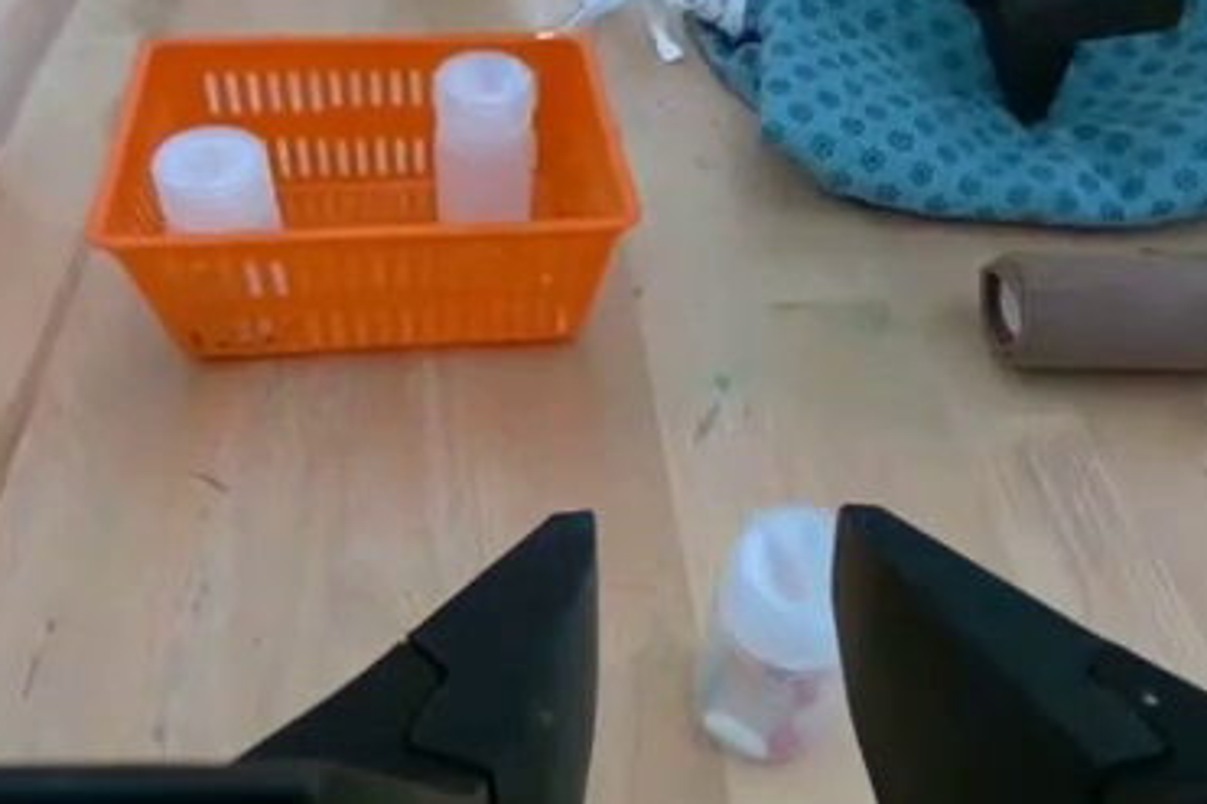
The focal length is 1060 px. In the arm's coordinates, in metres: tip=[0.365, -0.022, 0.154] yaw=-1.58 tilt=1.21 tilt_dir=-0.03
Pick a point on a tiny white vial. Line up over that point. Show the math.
Tiny white vial: at (769, 633)
Spot straight below the gripper: below the picture
Error right in the picture ≈ 0.027 m
Error up in the picture ≈ 0.058 m
Picture right, in the arm's axes = (cos(yaw), sin(yaw)) = (cos(-1.58), sin(-1.58)) = (-0.009, -1.000)
Picture up, in the arm's axes = (-sin(yaw), cos(yaw)) = (1.000, -0.009)
Move = error right × picture right + error up × picture up = 0.027 × (-0.009, -1.000) + 0.058 × (1.000, -0.009) = (0.058, -0.028) m
New position = tip + move = (0.365, -0.022) + (0.058, -0.028) = (0.423, -0.050) m
Length of the move = √(0.058² + (-0.028)²) = 0.064 m
Lined up to begin with (within 0.02 m)? 0.064 ≥ 0.02, so no
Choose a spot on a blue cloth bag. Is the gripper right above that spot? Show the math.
Blue cloth bag: at (1075, 96)
Spot straight below the gripper: below the picture
Error right in the picture ≈ 0.181 m
Error up in the picture ≈ 0.324 m
Picture right, in the arm's axes = (cos(yaw), sin(yaw)) = (cos(-1.58), sin(-1.58)) = (-0.009, -1.000)
Picture up, in the arm's axes = (-sin(yaw), cos(yaw)) = (1.000, -0.009)
Move = error right × picture right + error up × picture up = 0.181 × (-0.009, -1.000) + 0.324 × (1.000, -0.009) = (0.322, -0.184) m
New position = tip + move = (0.365, -0.022) + (0.322, -0.184) = (0.687, -0.206) m
Length of the move = √(0.322² + (-0.184)²) = 0.371 m
Lined up (within 0.02 m)? 0.371 ≥ 0.02, so no
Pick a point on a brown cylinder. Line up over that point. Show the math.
Brown cylinder: at (1153, 310)
Spot straight below the gripper: below the picture
Error right in the picture ≈ 0.169 m
Error up in the picture ≈ 0.199 m
Picture right, in the arm's axes = (cos(yaw), sin(yaw)) = (cos(-1.58), sin(-1.58)) = (-0.009, -1.000)
Picture up, in the arm's axes = (-sin(yaw), cos(yaw)) = (1.000, -0.009)
Move = error right × picture right + error up × picture up = 0.169 × (-0.009, -1.000) + 0.199 × (1.000, -0.009) = (0.197, -0.171) m
New position = tip + move = (0.365, -0.022) + (0.197, -0.171) = (0.562, -0.193) m
Length of the move = √(0.197² + (-0.171)²) = 0.261 m
Lined up to begin with (within 0.02 m)? 0.261 ≥ 0.02, so no
